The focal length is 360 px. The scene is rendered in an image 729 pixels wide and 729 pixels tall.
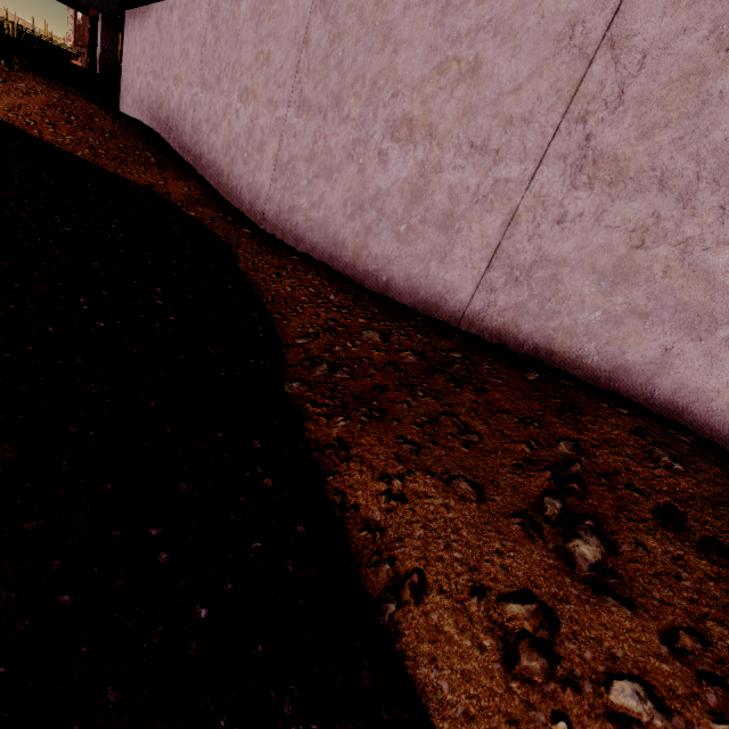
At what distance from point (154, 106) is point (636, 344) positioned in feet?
41.1

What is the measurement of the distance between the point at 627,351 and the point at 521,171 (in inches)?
61.8

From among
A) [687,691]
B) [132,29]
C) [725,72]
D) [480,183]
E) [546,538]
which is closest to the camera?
[687,691]

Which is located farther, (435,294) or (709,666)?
(435,294)

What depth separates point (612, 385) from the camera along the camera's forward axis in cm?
245

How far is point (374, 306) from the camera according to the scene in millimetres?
3615

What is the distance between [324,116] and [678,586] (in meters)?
5.35

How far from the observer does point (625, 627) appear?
1205mm

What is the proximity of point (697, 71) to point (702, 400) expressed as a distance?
1897mm

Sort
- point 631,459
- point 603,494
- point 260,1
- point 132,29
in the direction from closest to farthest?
point 603,494 → point 631,459 → point 260,1 → point 132,29

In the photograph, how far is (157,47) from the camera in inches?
371

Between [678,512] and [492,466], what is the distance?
77 cm

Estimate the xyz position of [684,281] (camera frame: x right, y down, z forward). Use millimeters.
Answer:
(1900, -491, 2168)

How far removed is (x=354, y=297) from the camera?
3.79 meters

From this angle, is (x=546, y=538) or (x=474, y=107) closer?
(x=546, y=538)

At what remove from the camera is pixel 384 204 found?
12.7ft

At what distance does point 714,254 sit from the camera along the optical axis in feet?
6.79

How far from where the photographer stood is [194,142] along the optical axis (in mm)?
7789

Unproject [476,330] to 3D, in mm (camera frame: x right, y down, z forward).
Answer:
(971, -291, 3154)

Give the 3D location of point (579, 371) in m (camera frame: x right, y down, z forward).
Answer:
(1.52, 0.05, 2.59)

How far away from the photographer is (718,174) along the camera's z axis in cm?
205

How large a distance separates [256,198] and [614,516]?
6.14 meters

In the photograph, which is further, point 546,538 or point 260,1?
point 260,1
